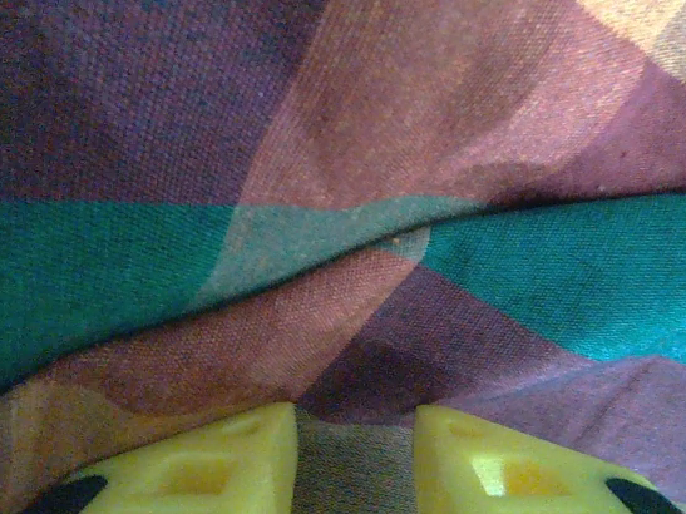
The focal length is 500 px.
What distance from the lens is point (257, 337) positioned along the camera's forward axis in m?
0.075

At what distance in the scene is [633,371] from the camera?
10.3cm

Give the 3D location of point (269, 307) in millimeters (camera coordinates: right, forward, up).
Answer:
(-11, 75, -8)

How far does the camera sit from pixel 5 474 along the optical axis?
66mm

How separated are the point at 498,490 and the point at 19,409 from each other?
6.8 centimetres

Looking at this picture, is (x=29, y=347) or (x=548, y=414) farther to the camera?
(x=548, y=414)

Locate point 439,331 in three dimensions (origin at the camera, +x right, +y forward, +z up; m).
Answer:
(0.017, 0.085, -0.013)

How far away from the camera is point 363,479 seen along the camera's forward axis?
3.74 inches

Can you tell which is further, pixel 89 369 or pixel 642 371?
pixel 642 371

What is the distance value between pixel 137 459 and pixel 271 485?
0.063 ft

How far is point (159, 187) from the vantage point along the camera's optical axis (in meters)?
0.060

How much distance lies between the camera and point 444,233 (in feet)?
0.267

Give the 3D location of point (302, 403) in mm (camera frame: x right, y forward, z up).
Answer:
(-7, 89, -26)

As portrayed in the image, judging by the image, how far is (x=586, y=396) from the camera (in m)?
0.104

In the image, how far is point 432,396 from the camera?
0.299 feet

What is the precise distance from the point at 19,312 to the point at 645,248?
95mm

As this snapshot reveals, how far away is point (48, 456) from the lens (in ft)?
0.224

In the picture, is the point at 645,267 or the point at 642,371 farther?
the point at 642,371

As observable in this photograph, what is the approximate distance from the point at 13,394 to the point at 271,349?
0.035m

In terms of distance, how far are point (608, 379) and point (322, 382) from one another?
6.2 centimetres

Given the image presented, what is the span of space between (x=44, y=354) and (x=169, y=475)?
2.4 cm
